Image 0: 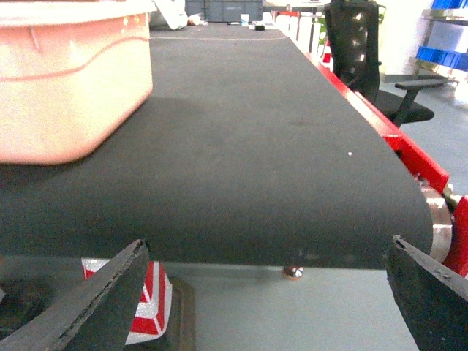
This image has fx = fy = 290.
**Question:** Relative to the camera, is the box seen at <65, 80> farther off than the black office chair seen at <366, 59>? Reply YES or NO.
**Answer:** NO.

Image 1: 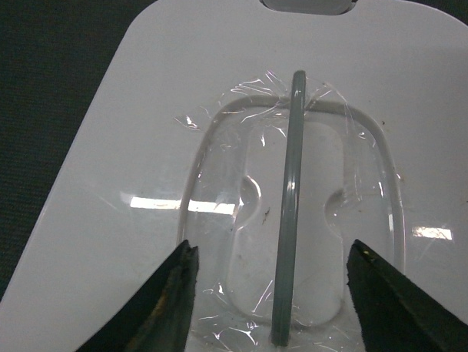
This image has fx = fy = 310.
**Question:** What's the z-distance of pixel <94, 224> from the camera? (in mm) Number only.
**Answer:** 132

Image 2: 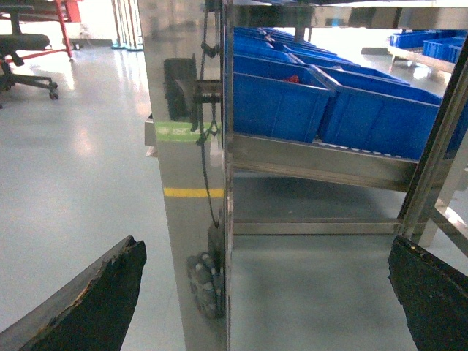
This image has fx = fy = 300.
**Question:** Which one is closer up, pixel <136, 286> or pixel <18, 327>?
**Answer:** pixel <18, 327>

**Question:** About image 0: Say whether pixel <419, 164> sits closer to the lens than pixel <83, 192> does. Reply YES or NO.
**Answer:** NO.

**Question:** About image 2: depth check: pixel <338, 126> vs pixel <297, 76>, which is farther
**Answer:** pixel <297, 76>

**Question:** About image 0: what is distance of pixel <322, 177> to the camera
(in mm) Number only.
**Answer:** 308

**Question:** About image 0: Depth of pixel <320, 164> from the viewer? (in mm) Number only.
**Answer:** 329

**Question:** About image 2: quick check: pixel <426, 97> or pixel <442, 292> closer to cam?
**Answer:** pixel <442, 292>

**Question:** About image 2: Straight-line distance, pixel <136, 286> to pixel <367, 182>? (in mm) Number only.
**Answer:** 921

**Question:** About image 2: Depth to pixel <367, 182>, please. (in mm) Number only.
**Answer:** 911

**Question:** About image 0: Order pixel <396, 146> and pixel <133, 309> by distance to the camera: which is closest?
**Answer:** pixel <133, 309>

